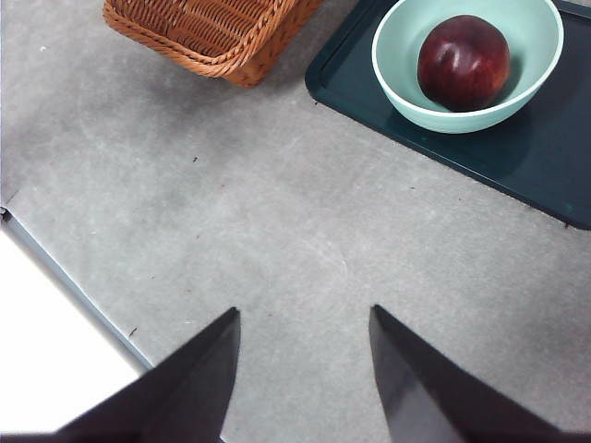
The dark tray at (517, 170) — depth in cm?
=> 29.6
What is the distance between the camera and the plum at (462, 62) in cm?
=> 27.7
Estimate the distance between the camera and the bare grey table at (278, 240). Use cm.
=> 33.1
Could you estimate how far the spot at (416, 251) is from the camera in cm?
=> 29.8
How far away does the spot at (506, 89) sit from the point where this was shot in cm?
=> 31.2
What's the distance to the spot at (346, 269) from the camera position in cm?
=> 30.8
